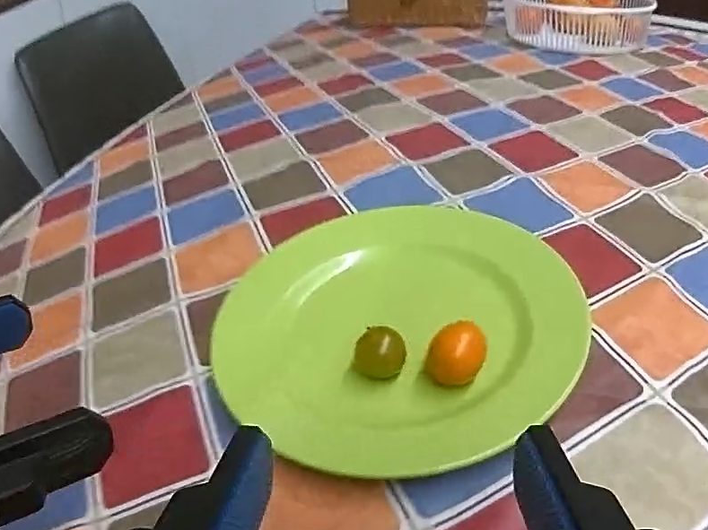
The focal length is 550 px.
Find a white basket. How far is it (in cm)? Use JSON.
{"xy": [576, 22], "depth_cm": 73.9}
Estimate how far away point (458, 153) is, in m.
0.51
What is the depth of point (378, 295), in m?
0.35
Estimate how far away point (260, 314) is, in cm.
33.4
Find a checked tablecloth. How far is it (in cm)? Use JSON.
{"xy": [700, 226], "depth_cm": 38.5}
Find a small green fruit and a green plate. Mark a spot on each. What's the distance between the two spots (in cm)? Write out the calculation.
Small green fruit: at (379, 352), depth: about 28.8 cm
Green plate: at (476, 262), depth: about 35.9 cm
Offset in the image plane: about 8.0 cm
Depth offset = 35.9 - 28.8 = 7.1 cm
Total distance = sqrt(offset in the image plane^2 + depth offset^2) = sqrt(8.0^2 + 7.1^2) = 10.7 cm
